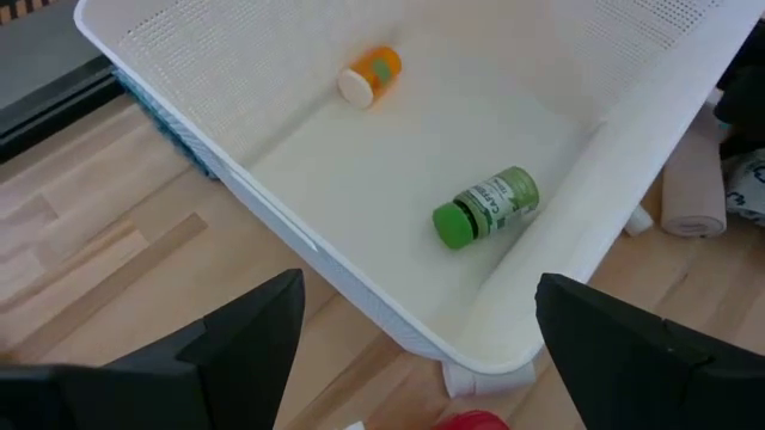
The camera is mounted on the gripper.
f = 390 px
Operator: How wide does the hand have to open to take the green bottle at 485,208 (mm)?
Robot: About 48 mm
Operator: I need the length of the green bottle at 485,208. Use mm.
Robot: About 107 mm
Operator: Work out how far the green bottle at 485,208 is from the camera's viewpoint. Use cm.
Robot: About 36.1 cm
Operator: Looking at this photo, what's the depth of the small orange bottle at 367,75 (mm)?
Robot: About 426 mm
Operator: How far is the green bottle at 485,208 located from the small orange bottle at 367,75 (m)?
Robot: About 0.198 m
